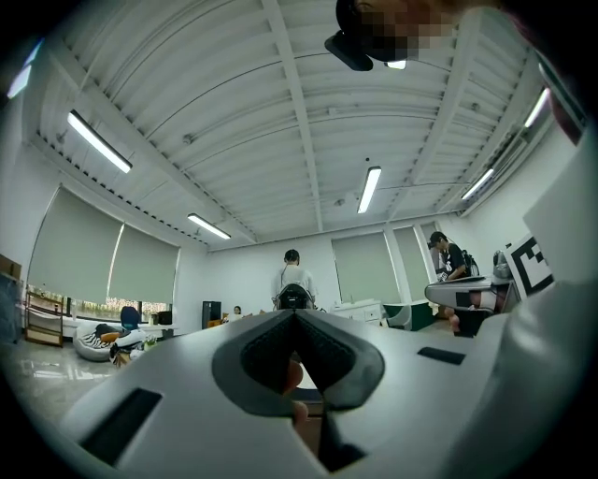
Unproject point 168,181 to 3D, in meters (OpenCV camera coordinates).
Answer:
(-1.988, -0.913, 1.679)

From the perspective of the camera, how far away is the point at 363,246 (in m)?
3.491

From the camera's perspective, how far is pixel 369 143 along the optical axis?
154.1 centimetres

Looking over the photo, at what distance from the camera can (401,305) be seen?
2.173 meters

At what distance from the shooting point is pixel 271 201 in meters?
2.562

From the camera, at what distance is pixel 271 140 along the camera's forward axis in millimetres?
1469

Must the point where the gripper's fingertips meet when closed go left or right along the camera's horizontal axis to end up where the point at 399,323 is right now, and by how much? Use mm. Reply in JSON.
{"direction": "right", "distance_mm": 1323}

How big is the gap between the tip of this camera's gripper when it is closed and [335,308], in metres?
3.037

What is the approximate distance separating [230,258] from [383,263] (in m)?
4.271

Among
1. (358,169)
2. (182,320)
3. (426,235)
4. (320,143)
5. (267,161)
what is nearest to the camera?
(320,143)

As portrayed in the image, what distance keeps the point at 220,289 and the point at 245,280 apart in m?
0.855

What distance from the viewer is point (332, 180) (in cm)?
217.8

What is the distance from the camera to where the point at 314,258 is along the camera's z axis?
11.676ft

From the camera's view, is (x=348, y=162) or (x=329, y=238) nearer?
(x=348, y=162)

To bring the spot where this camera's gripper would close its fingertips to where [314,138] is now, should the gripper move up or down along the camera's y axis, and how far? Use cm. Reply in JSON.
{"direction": "up", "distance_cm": 126.7}

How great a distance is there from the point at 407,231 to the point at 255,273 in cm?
440.2

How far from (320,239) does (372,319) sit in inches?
87.82

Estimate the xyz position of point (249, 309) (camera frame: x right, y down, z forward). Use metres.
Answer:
(-1.220, 1.843, 3.396)

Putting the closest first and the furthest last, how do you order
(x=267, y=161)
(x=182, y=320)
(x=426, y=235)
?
(x=267, y=161) < (x=182, y=320) < (x=426, y=235)

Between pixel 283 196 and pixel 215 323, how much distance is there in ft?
10.882

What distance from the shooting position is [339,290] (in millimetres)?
3183

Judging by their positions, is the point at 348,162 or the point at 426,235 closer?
the point at 348,162

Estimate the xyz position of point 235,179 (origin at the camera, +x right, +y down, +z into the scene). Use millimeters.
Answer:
(-898, -907, 1950)

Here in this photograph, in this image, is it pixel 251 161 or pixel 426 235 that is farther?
pixel 426 235

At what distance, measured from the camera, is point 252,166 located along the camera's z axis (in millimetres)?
1778

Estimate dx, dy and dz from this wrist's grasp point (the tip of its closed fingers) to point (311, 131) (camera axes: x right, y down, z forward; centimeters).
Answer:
(17.9, -129.9, 128.7)

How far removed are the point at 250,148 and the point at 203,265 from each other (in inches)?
150.55
